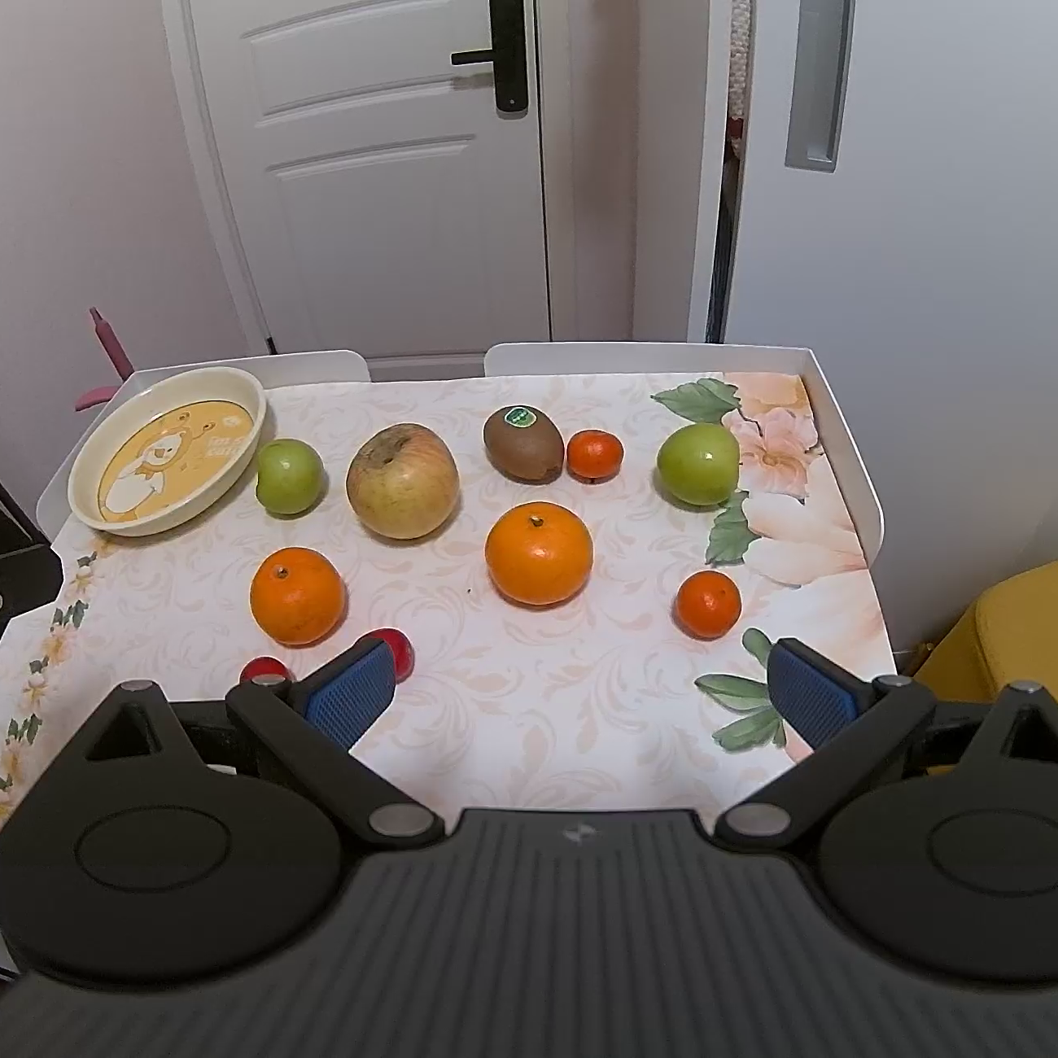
line length the kiwi at pixel (521, 439) to the floral cloth at pixel (575, 703) (centimeters)	18
the kiwi at pixel (521, 439) vs the floral cloth at pixel (575, 703) closest	floral cloth
the kiwi at pixel (521, 439) measured width (centimeters)	5
